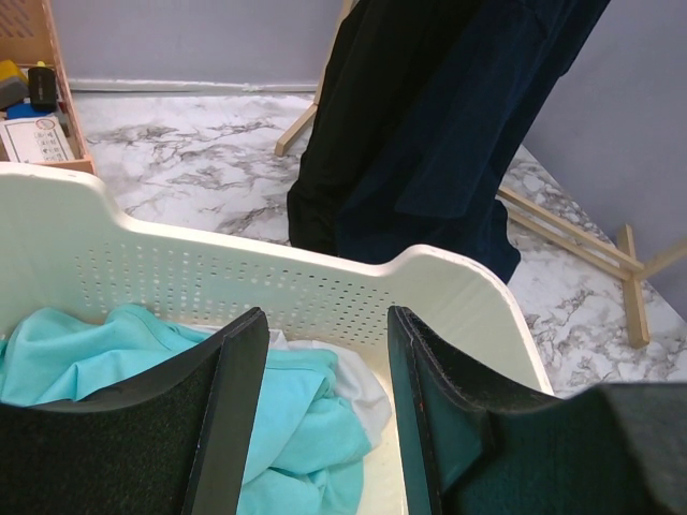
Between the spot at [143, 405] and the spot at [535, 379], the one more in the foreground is the spot at [143, 405].
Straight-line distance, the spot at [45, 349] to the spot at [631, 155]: 894 millimetres.
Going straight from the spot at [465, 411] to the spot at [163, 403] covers 46 millimetres.
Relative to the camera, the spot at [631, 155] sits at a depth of 752 millimetres.
